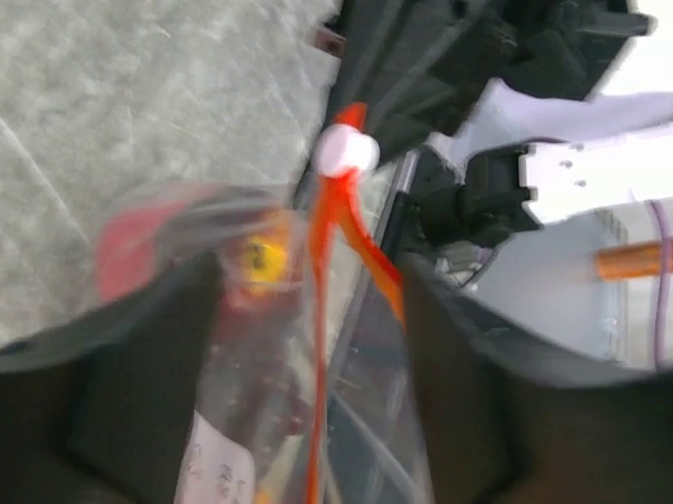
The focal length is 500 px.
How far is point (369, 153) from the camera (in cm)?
15.7
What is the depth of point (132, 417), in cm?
8.4
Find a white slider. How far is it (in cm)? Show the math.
Location: (346, 150)
Edges: (317, 146), (377, 161)
Apparent size = sqrt((377 - 317)**2 + (161 - 146)**2) = 62 px
True size ~ 2.0 cm
Distance = focal length * true size / apparent size = 500 * 2.0 / 62 = 16.1 cm
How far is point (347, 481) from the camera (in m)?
0.429
